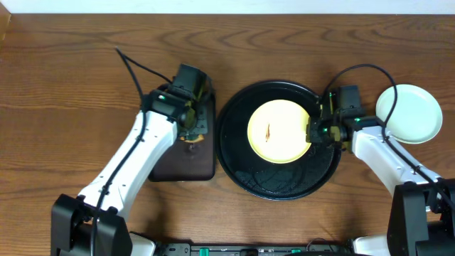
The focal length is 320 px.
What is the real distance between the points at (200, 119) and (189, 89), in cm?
13.3
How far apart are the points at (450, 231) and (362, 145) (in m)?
0.195
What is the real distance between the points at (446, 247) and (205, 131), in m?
0.478
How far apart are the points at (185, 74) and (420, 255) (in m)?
0.470
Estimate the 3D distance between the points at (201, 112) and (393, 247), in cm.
44.9
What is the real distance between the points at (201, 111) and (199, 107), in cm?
1.1
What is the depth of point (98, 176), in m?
0.453
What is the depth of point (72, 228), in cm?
46.3
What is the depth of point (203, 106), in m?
0.732
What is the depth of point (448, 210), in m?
0.469
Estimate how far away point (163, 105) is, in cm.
54.8
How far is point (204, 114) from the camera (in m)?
0.731
